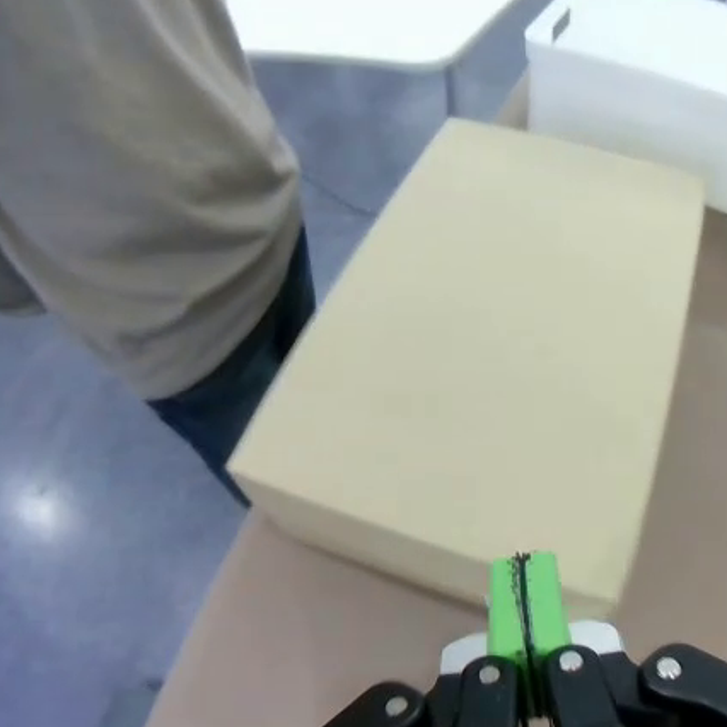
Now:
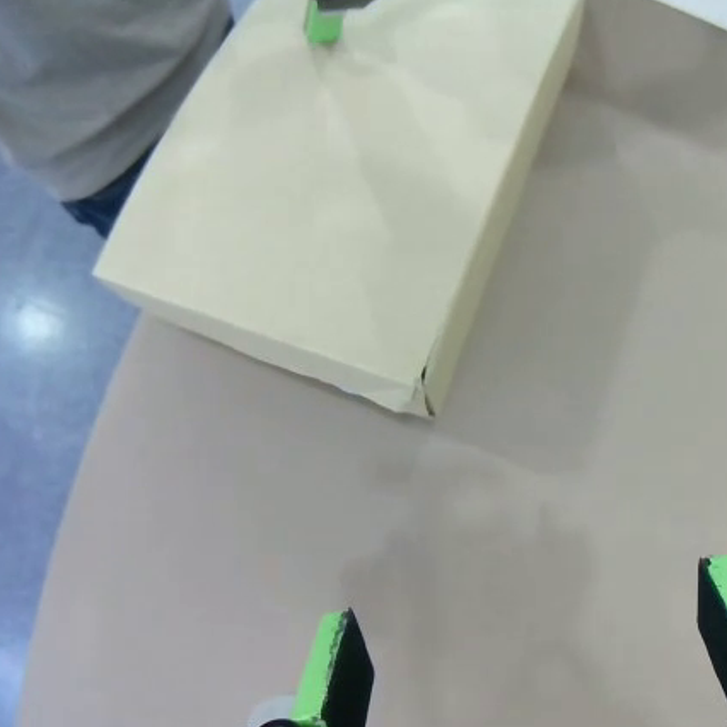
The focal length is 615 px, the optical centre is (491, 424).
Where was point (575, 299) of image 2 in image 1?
[707, 509]
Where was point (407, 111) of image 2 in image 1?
[570, 320]
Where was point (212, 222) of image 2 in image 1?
[375, 422]
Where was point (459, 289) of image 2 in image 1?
[647, 500]
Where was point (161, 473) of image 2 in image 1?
[269, 693]
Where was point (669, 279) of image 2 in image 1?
out of view
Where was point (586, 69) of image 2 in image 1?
hidden
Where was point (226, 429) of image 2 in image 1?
[348, 649]
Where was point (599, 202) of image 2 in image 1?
[716, 413]
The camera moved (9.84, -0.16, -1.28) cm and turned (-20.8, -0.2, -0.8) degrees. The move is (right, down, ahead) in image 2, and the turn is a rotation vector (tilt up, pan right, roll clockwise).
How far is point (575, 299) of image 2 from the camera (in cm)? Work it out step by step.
Match in image 1: (707, 509)
Lens distortion: too large to triangulate
Depth by eye ≈ 43.6 cm
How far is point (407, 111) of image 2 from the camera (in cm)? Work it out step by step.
Match in image 1: (570, 320)
Lens distortion: too large to triangulate
Depth by eye ≈ 32.5 cm
